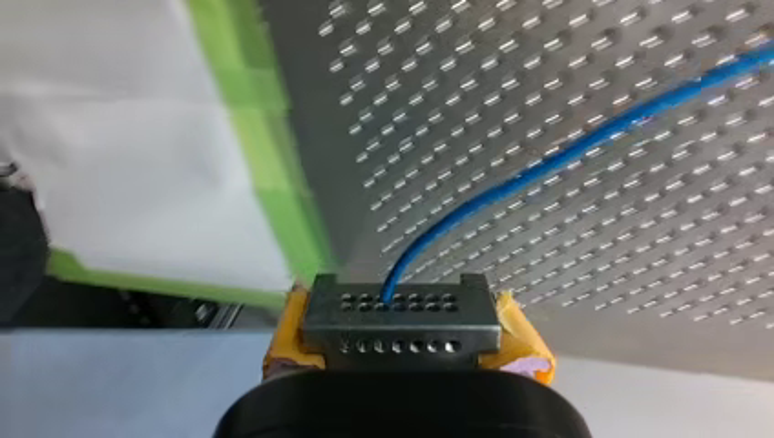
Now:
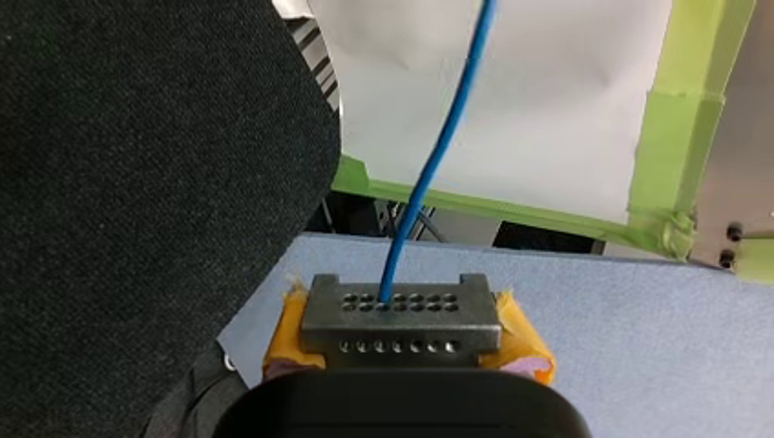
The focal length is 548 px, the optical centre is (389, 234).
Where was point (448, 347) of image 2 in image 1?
moved
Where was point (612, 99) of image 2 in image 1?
[230, 193]
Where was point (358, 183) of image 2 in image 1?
[77, 273]
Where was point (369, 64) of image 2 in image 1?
[44, 163]
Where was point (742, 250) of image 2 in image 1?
hidden
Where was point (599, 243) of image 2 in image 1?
hidden
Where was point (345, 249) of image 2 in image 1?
[59, 343]
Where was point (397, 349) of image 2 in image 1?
moved
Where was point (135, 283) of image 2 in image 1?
out of view
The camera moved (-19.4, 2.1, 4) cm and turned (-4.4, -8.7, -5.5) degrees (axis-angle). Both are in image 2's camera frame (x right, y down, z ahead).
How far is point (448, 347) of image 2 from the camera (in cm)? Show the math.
Match in image 1: it moved, so can't triangulate
Estimated depth ≈ 11.5 cm
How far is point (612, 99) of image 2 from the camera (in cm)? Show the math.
Match in image 1: (230, 193)
Lens distortion: small
With the camera's turn undone = (230, 193) rotated by (4.4, 8.7, 5.5) degrees = (322, 141)
Parallax in x = 322 − 612 = -290 px
Pixels from centre = 322 − 389 = -67 px
Depth = (focal length × move right − pixels from centre × move ahead) ÷ parallax = (548 × (-19.4) − (-67) × 4) ÷ (-290) = (-10631.2 − (-268)) ÷ (-290) = -10363.2 ÷ (-290) = 35.7 cm
